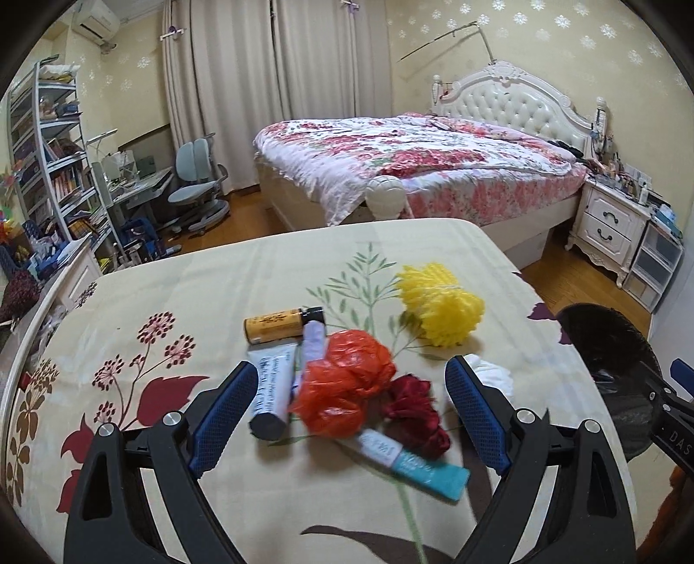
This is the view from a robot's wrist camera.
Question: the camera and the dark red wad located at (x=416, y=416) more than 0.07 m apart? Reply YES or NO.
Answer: YES

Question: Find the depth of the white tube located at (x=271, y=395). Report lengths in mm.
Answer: That's 156 mm.

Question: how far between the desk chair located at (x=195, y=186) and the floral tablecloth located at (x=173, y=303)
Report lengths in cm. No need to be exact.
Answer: Around 220 cm, point to point.

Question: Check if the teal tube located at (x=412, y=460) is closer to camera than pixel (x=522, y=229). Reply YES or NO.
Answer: YES

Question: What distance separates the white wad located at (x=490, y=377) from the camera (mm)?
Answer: Its depth is about 148 mm.

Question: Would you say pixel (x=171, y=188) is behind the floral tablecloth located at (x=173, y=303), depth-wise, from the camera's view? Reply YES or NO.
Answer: YES

